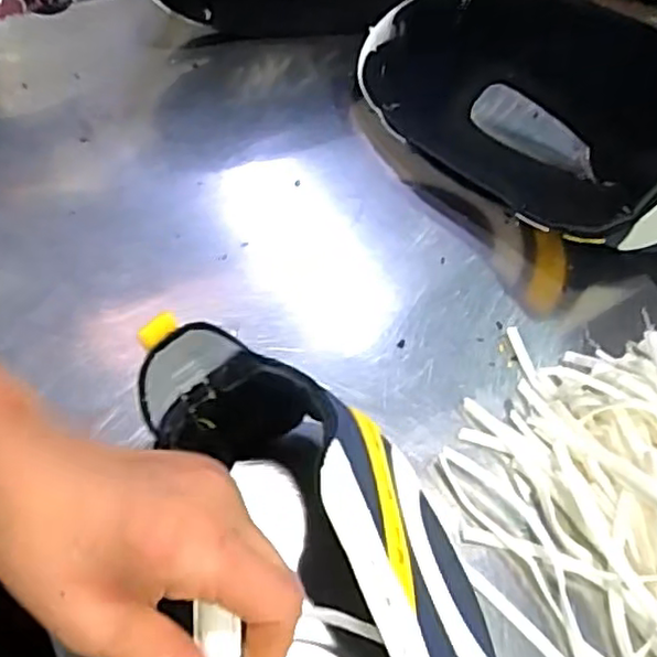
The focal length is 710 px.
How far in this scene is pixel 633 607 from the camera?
336 millimetres

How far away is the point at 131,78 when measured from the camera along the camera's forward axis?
48.1cm

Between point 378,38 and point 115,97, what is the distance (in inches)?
7.29

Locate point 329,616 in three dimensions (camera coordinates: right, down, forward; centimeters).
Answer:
(0.0, 11.8, 28.8)

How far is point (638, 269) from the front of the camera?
449 mm

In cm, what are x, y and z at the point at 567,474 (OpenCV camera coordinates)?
(12.0, 7.4, 36.0)

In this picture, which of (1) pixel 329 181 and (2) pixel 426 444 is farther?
(1) pixel 329 181

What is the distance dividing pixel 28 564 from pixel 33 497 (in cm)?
2.1

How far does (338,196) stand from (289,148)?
0.168ft

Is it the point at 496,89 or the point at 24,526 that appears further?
the point at 496,89

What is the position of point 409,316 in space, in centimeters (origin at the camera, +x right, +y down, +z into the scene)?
(4.7, -0.7, 41.8)

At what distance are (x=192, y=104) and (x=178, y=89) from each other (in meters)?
0.02

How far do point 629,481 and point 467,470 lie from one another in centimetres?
7.6

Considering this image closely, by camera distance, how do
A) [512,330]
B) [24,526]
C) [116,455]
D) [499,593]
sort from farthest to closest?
[512,330], [499,593], [116,455], [24,526]

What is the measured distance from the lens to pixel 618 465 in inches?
13.73

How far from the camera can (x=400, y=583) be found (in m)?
0.28

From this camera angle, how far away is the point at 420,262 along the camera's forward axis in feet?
1.44

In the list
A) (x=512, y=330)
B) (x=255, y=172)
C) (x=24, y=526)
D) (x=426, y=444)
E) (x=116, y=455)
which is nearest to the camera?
(x=24, y=526)

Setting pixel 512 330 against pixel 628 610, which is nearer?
pixel 628 610

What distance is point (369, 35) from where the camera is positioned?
49.6 cm

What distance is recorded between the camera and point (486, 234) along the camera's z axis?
459 mm

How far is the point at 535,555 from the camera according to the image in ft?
1.14

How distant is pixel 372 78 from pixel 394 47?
0.084ft
